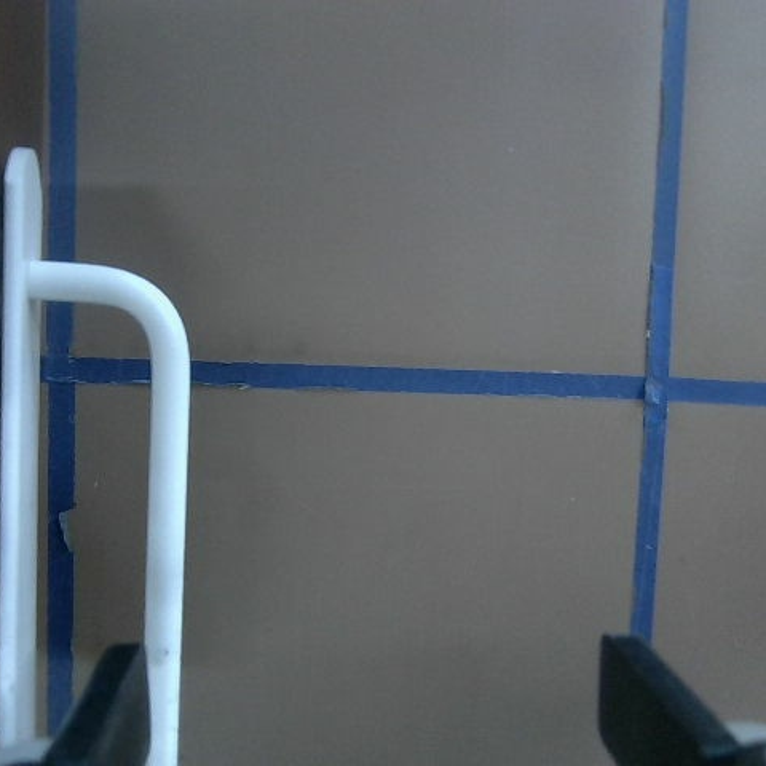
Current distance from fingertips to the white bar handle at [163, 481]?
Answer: 5.8 cm
